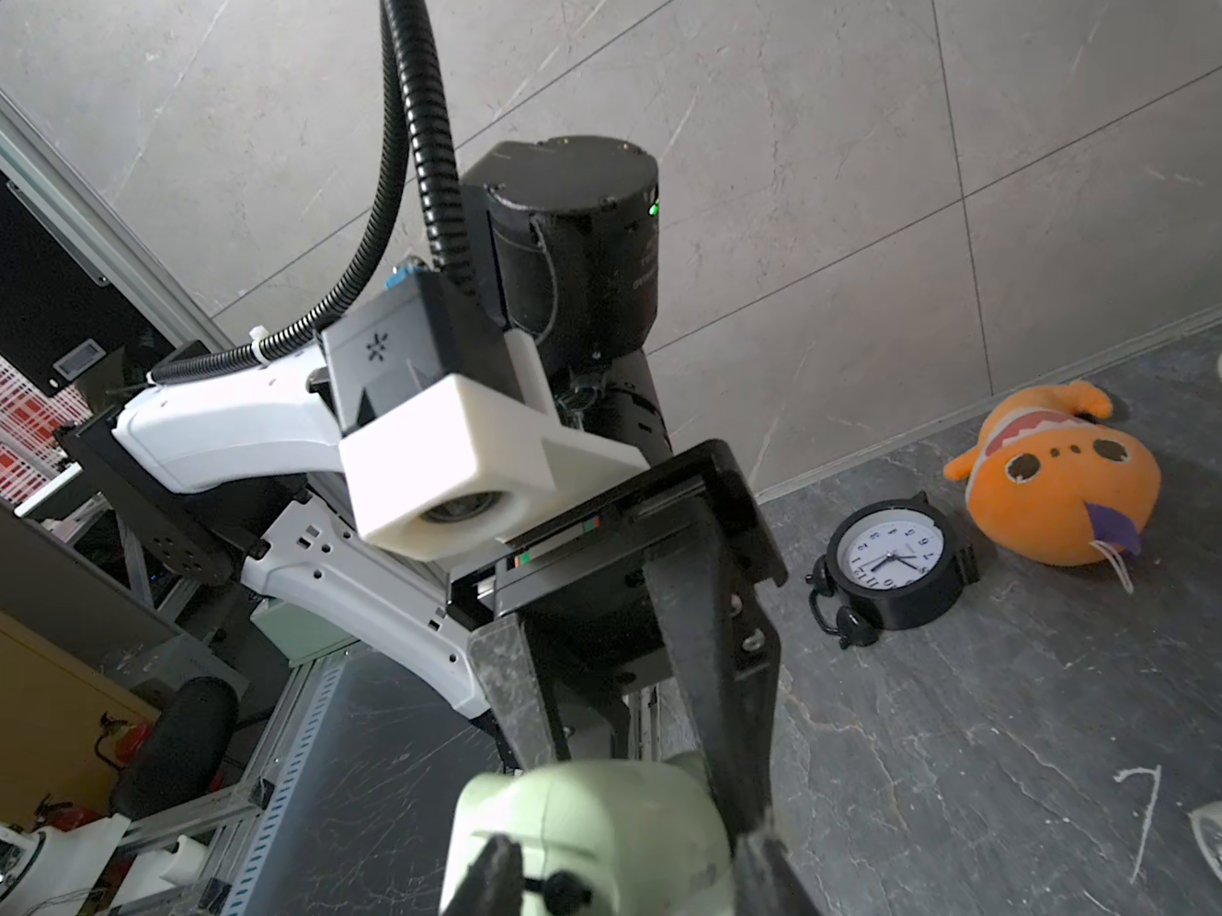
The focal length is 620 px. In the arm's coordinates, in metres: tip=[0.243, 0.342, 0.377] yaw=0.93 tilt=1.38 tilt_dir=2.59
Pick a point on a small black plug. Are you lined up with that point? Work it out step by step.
Small black plug: pixel (565, 898)
Spot straight below the gripper: (647, 869)
Gap right in the image ≈ -0.011 m
Gap up in the image ≈ -0.003 m
Image right, in the arm's axes = (cos(yaw), sin(yaw)) = (cos(0.93), sin(0.93)) = (0.598, 0.802)
Image up, in the arm's axes = (-sin(yaw), cos(yaw)) = (-0.802, 0.598)
Move = gap right × image right + gap up × image up = -0.011 × (0.598, 0.802) + (-0.003) × (-0.802, 0.598) = (-0.004, -0.011) m
New position = tip + move = (0.243, 0.342) + (-0.004, -0.011) = (0.239, 0.331) m
Length of the move = √((-0.004)² + (-0.011)²) = 0.012 m
Lined up (within 0.02 m)? 0.012 < 0.02, so yes
